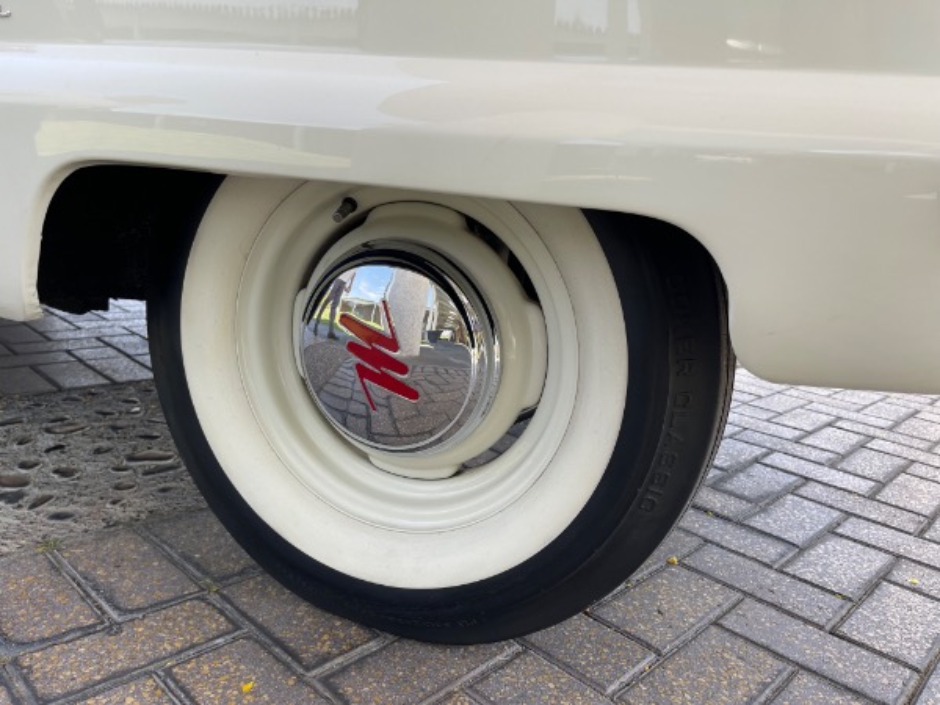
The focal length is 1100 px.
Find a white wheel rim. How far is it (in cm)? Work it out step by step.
Position in the image: (337, 470)
Opposite edges: (180, 314), (600, 470)
Size in the image = sqrt((600 - 180)^2 + (470 - 314)^2) = 448 px
Physical size: about 45.2 cm
Distance = focal length * physical size / size in the image = 1100 * 45.2 / 448 = 111.0 cm
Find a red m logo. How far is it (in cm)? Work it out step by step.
Position in the image: (378, 357)
Opposite edges: (348, 314), (409, 400)
Size in the image = sqrt((409 - 348)^2 + (400 - 314)^2) = 105 px
Physical size: about 10.4 cm
Distance = focal length * physical size / size in the image = 1100 * 10.4 / 105 = 109.0 cm
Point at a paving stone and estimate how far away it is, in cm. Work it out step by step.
Position in the image: (121, 649)
Opposite edges: (27, 680), (223, 616)
Size in the image = sqrt((223 - 27)^2 + (680 - 616)^2) = 206 px
Physical size: about 20.3 cm
Distance = focal length * physical size / size in the image = 1100 * 20.3 / 206 = 108.4 cm
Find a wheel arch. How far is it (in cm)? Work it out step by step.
Position in the image: (160, 215)
Opposite edges: (43, 234), (691, 234)
Size in the image = 691 - 43 = 648 px
Physical size: about 65.9 cm
Distance = focal length * physical size / size in the image = 1100 * 65.9 / 648 = 111.9 cm
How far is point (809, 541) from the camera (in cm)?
142.2
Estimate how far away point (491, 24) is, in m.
0.863
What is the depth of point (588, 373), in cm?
101.5
